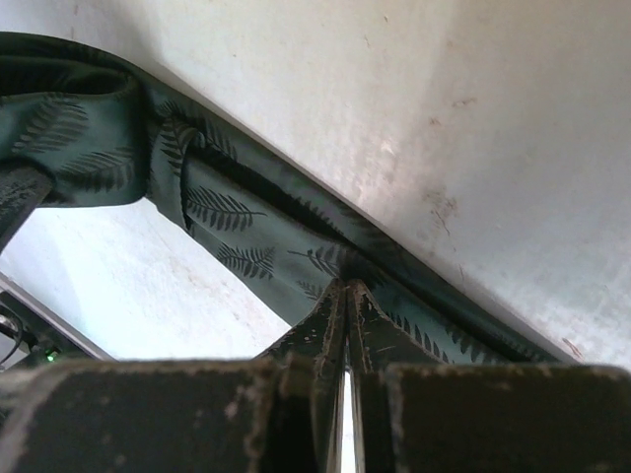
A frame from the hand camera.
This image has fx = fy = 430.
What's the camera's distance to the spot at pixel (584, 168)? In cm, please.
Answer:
About 9.2 cm.
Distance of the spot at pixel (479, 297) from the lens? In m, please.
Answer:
About 0.126 m.
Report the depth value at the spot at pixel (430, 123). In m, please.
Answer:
About 0.108 m.
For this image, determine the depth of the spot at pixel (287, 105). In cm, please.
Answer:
About 13.1 cm.
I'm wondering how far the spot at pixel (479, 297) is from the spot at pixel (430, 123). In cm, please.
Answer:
About 5.5 cm.
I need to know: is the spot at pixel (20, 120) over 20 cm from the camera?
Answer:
No.
